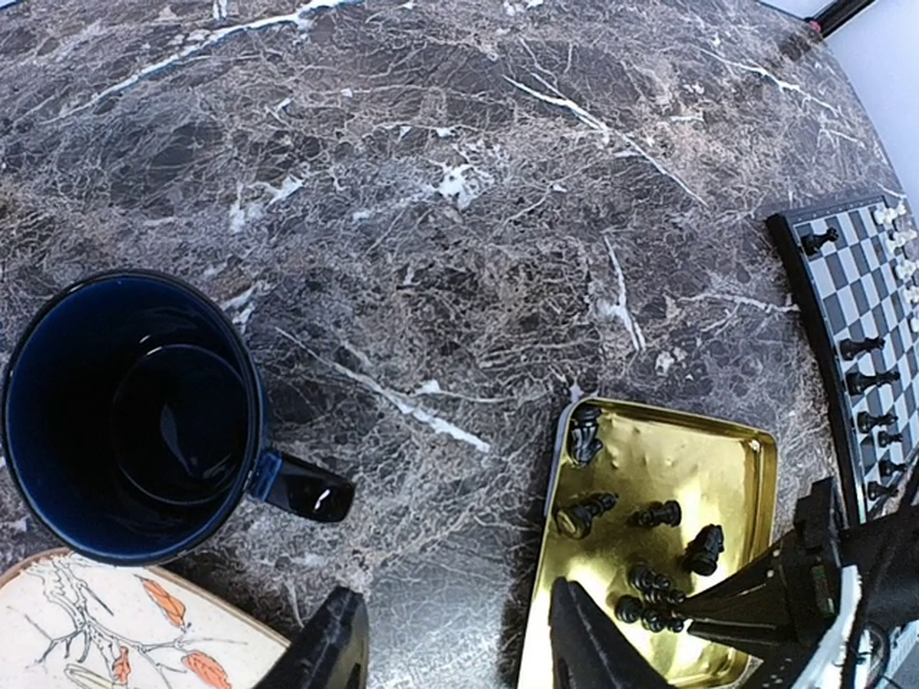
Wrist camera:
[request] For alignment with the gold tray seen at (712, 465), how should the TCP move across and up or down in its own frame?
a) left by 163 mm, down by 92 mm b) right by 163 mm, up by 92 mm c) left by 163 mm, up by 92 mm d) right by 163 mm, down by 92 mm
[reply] d
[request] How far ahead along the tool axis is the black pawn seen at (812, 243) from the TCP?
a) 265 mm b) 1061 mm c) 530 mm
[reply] a
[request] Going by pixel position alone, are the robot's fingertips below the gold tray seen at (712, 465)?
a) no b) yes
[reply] b
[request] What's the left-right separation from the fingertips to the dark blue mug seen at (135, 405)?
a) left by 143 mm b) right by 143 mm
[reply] a
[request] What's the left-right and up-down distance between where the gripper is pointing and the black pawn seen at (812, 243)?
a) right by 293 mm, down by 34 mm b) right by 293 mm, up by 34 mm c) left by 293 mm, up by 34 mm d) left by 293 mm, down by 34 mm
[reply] b
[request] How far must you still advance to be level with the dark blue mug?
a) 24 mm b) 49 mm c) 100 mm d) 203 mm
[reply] c
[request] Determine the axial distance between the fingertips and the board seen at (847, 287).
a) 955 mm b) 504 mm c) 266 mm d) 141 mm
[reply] c
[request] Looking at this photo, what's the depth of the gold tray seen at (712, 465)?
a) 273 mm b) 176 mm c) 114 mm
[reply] a
